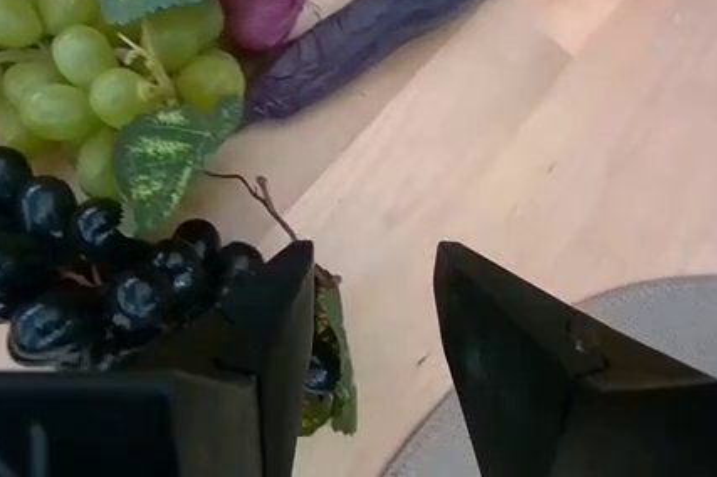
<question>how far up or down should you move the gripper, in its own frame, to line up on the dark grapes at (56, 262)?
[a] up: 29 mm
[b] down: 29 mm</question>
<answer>b</answer>
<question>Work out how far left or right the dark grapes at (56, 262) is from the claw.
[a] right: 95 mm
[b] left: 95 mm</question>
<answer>b</answer>
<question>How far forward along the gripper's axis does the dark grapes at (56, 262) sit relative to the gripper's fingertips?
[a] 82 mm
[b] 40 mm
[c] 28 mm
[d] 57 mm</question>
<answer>d</answer>
